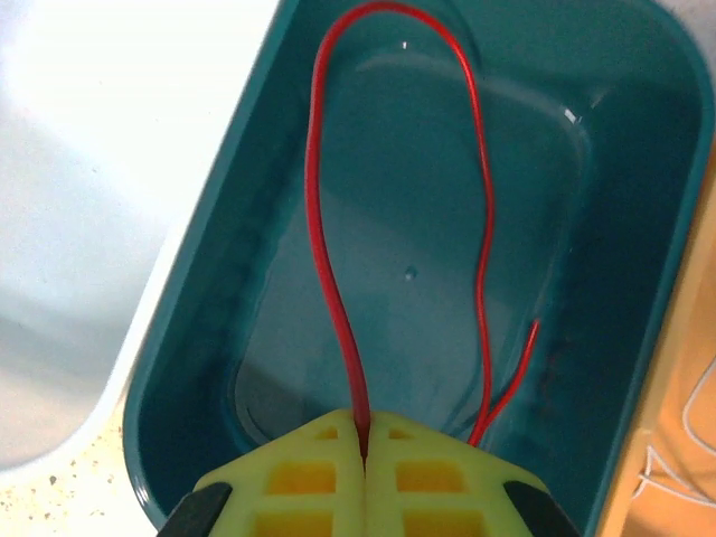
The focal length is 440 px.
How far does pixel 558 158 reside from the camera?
0.218 m

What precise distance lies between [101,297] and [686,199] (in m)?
0.250

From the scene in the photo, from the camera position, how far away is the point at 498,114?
0.219 metres

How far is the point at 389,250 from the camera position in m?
0.213

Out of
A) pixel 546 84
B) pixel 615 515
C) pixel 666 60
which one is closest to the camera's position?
pixel 615 515

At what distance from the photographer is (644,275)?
0.519 ft

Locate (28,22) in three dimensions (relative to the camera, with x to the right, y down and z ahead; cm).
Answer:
(-16.8, -12.7, 22.0)

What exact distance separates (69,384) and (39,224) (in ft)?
0.262

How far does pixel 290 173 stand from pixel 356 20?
72 millimetres

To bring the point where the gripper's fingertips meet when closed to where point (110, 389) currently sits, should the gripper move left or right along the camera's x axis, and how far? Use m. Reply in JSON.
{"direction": "left", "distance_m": 0.085}

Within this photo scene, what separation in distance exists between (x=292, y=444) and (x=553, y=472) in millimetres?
134

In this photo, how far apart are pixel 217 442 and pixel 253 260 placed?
82mm

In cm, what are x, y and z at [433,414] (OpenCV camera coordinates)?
(3.5, 6.6, 20.5)

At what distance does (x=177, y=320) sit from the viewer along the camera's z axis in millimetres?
152

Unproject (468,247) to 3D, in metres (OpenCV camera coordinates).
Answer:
(0.053, -0.012, 0.214)

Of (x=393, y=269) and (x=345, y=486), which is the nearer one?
(x=345, y=486)

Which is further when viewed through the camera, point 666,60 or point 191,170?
point 191,170

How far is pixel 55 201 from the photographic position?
215 mm

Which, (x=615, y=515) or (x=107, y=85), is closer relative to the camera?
(x=615, y=515)

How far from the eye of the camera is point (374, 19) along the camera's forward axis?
19.7 cm

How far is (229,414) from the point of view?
0.202 m

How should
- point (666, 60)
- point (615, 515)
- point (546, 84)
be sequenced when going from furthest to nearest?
point (546, 84) > point (666, 60) > point (615, 515)

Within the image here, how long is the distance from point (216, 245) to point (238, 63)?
0.371 ft

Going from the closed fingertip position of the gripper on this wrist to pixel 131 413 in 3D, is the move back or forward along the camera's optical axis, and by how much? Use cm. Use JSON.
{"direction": "forward", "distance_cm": 5.1}

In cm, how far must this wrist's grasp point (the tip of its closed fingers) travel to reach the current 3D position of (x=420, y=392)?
11.9

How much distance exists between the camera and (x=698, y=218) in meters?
0.151

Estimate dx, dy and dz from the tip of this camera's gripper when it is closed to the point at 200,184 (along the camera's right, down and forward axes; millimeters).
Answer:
(-57, -66, 59)
